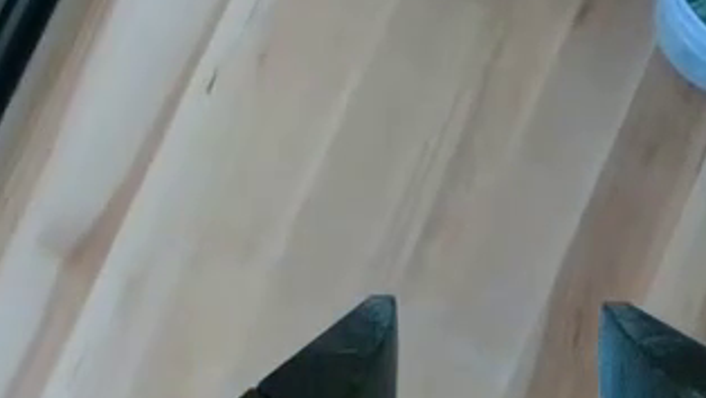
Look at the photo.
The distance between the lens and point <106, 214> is 418 mm.
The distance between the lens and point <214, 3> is 420 mm.
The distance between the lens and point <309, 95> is 399 mm.
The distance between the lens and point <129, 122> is 422 mm.
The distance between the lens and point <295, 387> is 78 mm.
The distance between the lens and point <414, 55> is 388 mm.
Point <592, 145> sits 358 mm from the camera.
